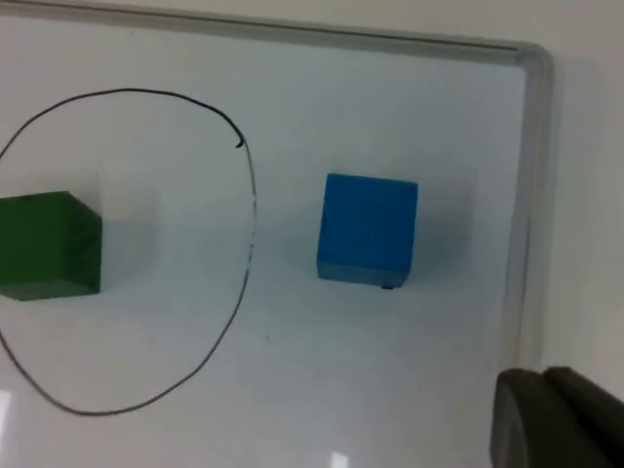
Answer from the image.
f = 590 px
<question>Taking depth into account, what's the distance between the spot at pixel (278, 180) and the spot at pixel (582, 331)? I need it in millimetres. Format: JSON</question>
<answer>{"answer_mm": 199}</answer>
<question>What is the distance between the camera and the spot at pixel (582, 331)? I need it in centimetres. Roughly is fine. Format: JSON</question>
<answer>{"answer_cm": 34}</answer>
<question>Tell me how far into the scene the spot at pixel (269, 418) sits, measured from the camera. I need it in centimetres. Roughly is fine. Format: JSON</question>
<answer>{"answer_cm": 33}</answer>
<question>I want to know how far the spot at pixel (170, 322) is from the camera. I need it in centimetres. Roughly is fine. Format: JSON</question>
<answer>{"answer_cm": 35}</answer>
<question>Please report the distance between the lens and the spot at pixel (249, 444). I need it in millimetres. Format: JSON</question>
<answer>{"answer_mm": 331}</answer>
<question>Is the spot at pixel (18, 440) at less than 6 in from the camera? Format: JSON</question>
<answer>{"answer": false}</answer>
